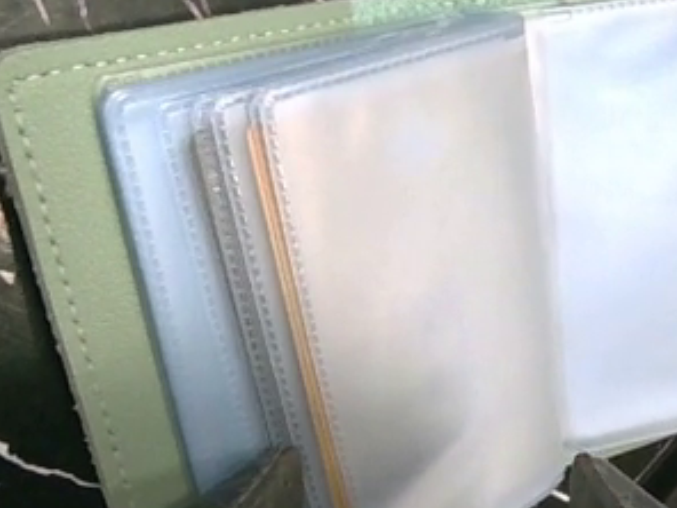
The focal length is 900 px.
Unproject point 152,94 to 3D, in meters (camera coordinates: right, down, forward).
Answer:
(-0.025, -0.021, 0.130)

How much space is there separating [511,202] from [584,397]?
0.051m

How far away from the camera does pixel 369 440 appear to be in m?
0.153

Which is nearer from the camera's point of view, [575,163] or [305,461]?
[305,461]

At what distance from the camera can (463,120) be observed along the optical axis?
5.93 inches

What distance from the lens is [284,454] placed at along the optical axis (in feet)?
0.449

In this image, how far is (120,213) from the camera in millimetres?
132

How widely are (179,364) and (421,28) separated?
6.9cm

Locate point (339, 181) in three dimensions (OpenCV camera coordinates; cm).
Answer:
(0.1, -1.1, 13.9)

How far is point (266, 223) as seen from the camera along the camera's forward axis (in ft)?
0.445

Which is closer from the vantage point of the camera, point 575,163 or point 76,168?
point 76,168

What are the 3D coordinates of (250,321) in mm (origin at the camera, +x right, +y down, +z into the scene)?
(-13, 11, 141)

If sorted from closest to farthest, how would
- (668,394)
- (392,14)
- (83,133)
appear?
(83,133)
(392,14)
(668,394)

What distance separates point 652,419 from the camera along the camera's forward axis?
0.625 feet

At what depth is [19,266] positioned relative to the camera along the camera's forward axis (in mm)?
130

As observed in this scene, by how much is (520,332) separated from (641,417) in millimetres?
44

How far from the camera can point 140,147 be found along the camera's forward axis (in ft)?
0.428

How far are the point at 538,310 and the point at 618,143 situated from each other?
0.036 metres

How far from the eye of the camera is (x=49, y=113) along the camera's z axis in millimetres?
127

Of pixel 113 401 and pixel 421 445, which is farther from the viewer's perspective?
pixel 421 445

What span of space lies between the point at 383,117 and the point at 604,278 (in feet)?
0.214

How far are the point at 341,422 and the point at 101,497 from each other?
0.040 metres

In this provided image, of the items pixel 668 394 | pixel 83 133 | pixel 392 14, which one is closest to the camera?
pixel 83 133
